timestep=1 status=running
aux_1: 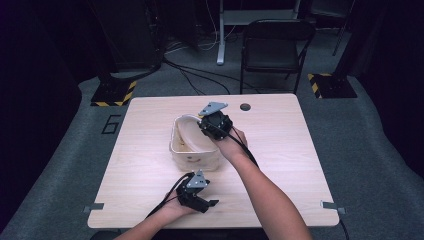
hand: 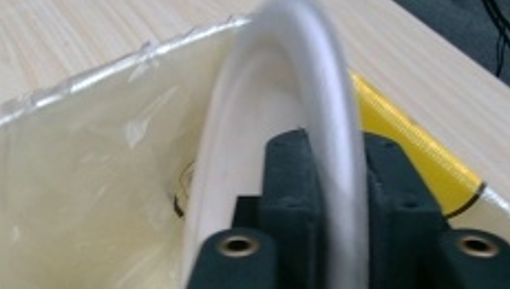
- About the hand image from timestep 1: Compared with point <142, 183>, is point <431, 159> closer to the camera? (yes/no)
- yes
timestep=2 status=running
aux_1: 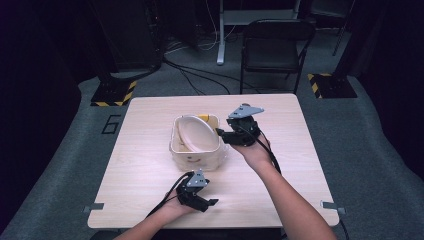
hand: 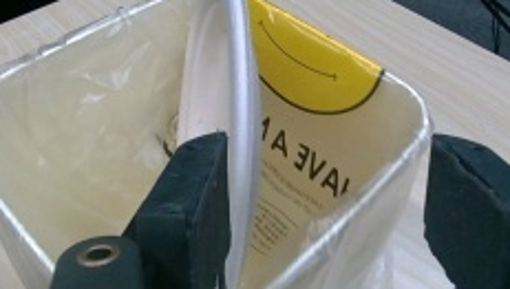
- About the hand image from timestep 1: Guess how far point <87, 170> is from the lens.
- 19.7 cm
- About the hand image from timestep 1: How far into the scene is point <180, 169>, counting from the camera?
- 23.7 cm
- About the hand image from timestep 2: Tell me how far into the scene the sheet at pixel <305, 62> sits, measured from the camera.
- 23.9 cm
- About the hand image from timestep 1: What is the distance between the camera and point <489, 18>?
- 156.8 cm
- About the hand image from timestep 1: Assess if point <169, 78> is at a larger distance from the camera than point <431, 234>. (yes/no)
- yes
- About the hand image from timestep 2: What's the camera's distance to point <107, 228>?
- 28.7 cm
